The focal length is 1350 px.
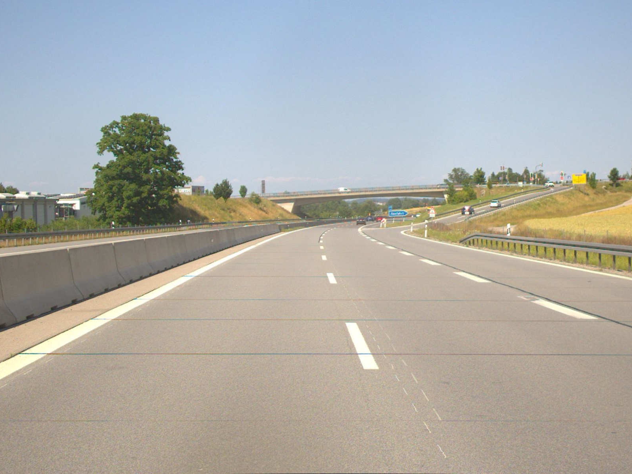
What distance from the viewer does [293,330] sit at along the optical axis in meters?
18.1

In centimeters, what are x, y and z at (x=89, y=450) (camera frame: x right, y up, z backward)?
(-147, -138, -885)

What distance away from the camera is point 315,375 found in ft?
43.1

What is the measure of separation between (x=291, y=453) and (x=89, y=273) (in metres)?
18.1

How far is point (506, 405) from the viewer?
36.0ft

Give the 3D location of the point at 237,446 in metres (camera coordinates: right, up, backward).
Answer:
(-0.52, -1.38, -9.00)

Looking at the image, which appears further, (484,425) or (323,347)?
(323,347)

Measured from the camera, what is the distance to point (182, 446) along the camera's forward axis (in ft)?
29.6

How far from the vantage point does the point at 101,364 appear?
1396 centimetres

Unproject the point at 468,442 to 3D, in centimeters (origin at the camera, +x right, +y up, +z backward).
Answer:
(105, -140, -928)

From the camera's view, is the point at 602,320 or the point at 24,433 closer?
the point at 24,433

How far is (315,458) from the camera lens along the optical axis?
8.64 m

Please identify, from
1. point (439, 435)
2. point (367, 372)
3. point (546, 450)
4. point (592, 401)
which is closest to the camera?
point (546, 450)

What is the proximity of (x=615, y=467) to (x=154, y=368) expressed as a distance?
6.46 m

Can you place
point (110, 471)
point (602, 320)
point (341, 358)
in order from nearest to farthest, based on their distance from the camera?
point (110, 471) → point (341, 358) → point (602, 320)

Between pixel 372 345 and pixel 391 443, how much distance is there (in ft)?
22.6

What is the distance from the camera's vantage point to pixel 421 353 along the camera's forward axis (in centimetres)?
1506

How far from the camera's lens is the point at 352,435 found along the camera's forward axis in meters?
9.56

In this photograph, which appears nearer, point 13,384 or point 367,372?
point 13,384

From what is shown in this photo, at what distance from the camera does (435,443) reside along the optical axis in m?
9.15

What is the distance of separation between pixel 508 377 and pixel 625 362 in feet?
6.46

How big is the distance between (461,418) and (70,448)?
3.04 m

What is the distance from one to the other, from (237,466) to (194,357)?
630 cm
